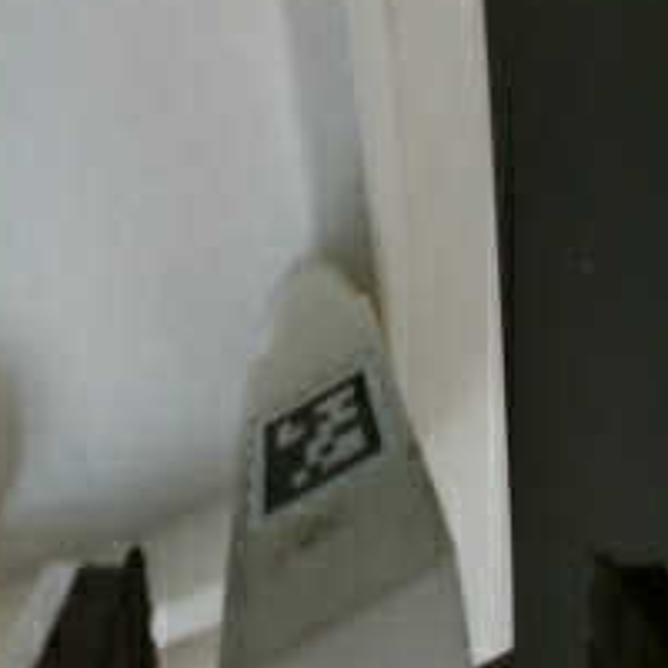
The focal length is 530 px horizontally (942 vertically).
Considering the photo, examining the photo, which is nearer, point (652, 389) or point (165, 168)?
point (165, 168)

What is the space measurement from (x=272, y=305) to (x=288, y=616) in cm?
8.1

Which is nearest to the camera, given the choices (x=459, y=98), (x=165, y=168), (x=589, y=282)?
(x=459, y=98)

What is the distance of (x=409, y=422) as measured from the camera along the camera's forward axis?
0.090 m

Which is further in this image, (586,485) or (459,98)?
(586,485)

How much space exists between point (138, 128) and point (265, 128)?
0.108ft

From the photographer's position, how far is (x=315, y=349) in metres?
0.118

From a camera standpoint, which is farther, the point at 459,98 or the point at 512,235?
the point at 512,235

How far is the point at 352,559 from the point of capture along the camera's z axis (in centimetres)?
7.3

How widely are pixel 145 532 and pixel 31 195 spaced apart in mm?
61

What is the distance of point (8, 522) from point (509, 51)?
161mm

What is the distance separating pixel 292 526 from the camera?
8.2 cm

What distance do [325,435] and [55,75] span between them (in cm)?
9.2

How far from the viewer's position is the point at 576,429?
6.76 inches

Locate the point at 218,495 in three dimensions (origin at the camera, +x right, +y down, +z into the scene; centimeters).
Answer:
(-3.4, 2.7, 15.7)

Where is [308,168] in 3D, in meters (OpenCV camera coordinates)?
(-0.007, -0.026, 0.144)

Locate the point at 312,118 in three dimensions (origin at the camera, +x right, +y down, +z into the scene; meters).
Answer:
(-0.006, -0.033, 0.142)

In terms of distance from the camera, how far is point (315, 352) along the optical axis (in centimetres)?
11.8

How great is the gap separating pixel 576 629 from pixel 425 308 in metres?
0.106

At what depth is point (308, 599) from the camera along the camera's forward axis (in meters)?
0.071

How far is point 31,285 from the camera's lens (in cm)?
14.2

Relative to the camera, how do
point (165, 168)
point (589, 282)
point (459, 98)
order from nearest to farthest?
point (459, 98), point (165, 168), point (589, 282)

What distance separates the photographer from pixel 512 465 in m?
0.172
